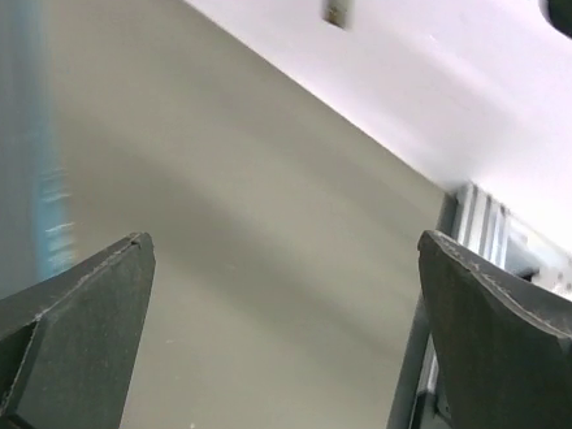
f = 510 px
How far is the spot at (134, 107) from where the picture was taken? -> Approx. 620 millimeters
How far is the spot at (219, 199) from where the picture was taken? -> Approx. 614 millimeters
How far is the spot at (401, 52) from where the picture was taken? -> Approx. 751 millimeters
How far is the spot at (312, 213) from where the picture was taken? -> Approx. 675 millimeters
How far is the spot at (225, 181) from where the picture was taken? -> Approx. 632 millimeters
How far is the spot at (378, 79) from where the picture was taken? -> Approx. 795 millimeters
